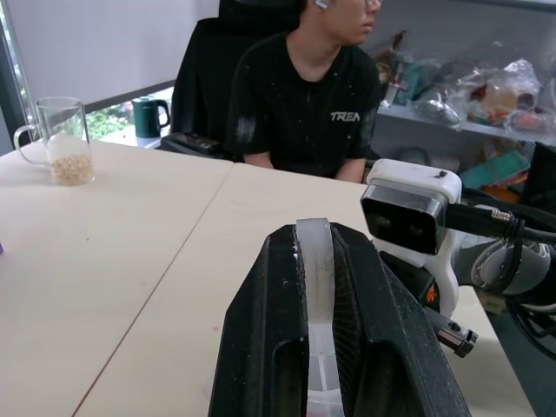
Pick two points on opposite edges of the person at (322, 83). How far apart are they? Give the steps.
Real size: about 41.0 cm
Edge pixels: (236, 70), (382, 93)
Size in the image = sqrt((382 - 236)^2 + (93 - 70)^2) = 148 px
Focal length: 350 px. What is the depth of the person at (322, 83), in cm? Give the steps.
Depth = focal length * real size / size in the image = 350 * 41.0 / 148 = 97.0 cm
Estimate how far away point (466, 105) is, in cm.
133.9
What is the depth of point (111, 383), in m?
0.275
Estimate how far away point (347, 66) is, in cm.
89.3
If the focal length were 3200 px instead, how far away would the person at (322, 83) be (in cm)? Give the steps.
Depth = focal length * real size / size in the image = 3200 * 41.0 / 148 = 886.5 cm
